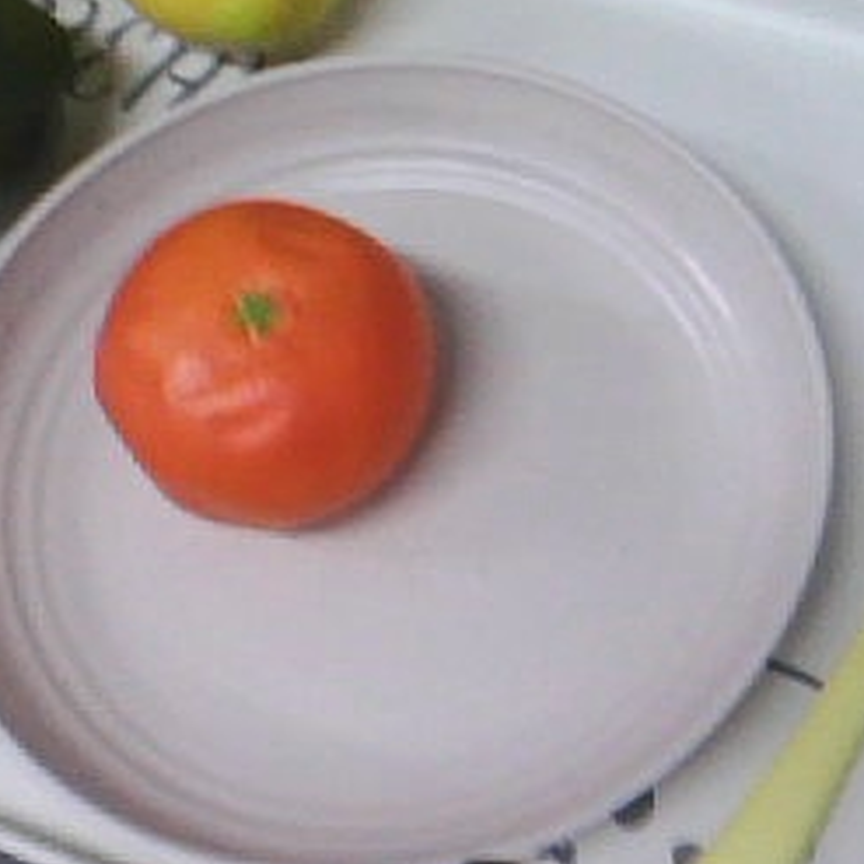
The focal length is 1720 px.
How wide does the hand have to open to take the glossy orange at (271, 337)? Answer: Around 7 centimetres
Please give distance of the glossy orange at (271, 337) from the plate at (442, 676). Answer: Around 8 centimetres
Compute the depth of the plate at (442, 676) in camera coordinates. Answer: Around 37 centimetres
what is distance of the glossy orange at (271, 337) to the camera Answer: Around 34 centimetres
